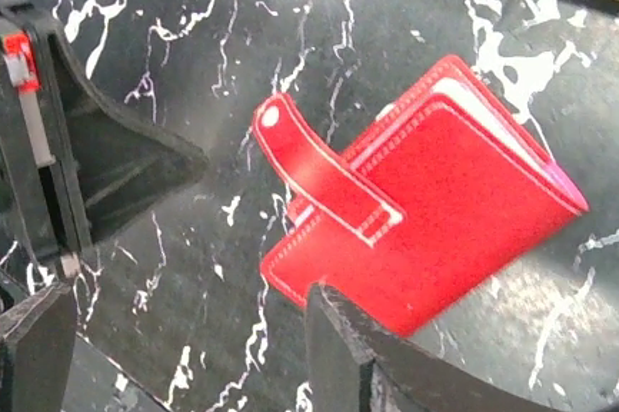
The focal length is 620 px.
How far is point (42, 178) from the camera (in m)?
0.239
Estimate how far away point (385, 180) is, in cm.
23.3
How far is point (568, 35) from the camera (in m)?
0.229
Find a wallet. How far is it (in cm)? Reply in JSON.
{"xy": [418, 209], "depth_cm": 23.4}
